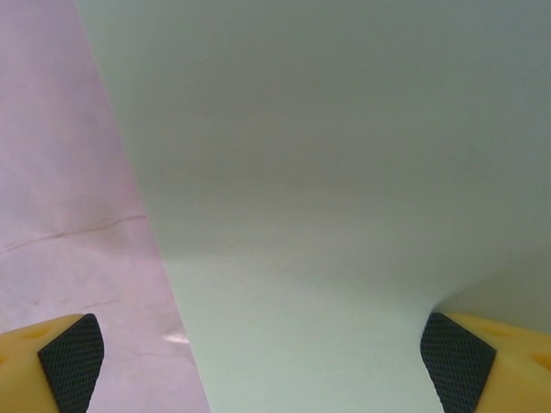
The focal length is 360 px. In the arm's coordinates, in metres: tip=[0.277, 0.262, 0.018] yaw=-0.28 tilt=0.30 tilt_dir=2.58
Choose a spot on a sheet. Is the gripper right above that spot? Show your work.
Sheet: pixel (336, 157)
Where the gripper would land: (274, 306)
Offset right in the picture ≈ 0.015 m
Offset up in the picture ≈ 0.045 m
Picture right, in the arm's axes = (cos(yaw), sin(yaw)) = (cos(-0.28), sin(-0.28)) = (0.961, -0.276)
Picture up, in the arm's axes = (-sin(yaw), cos(yaw)) = (0.276, 0.961)
Move = offset right × picture right + offset up × picture up = 0.015 × (0.961, -0.276) + 0.045 × (0.276, 0.961) = (0.027, 0.039) m
Target = tip + move = (0.277, 0.262) + (0.027, 0.039) = (0.304, 0.301) m
Distance to move = √(0.027² + 0.039²) = 0.047 m
Lined up (within 0.02 m)? 0.047 ≥ 0.02, so no
